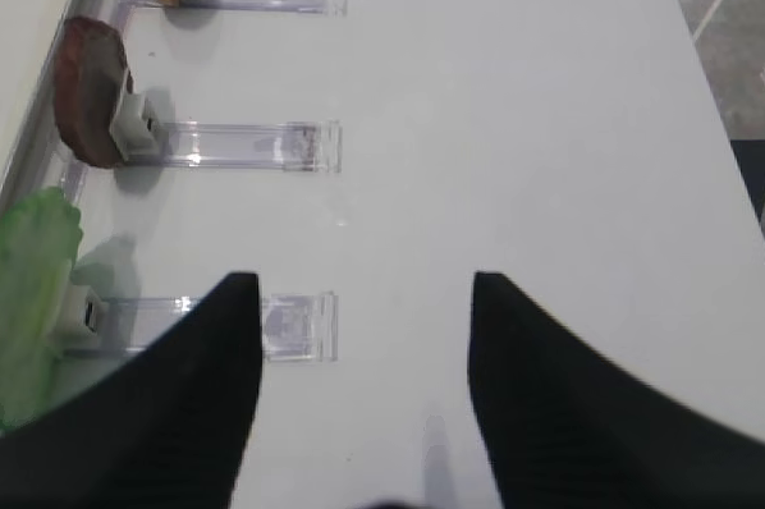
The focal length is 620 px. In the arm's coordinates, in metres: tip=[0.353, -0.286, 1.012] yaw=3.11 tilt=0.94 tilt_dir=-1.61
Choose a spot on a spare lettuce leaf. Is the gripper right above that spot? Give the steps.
Spare lettuce leaf: pixel (21, 298)
Going straight down, the gripper lands at: (355, 474)
Error right in the image ≈ -0.153 m
Error up in the image ≈ 0.062 m
Image right, in the arm's axes = (cos(yaw), sin(yaw)) = (cos(3.11), sin(3.11)) = (-1.000, 0.032)
Image up, in the arm's axes = (-sin(yaw), cos(yaw)) = (-0.032, -1.000)
Move = error right * image right + error up * image up = -0.153 * (-1.000, 0.032) + 0.062 * (-0.032, -1.000) = (0.151, -0.067) m
New position = tip + move = (0.353, -0.286) + (0.151, -0.067) = (0.504, -0.353) m
Distance to move = sqrt(0.151^2 + (-0.067)^2) = 0.165 m
Lined up (within 0.02 m)? 0.165 >= 0.02, so no
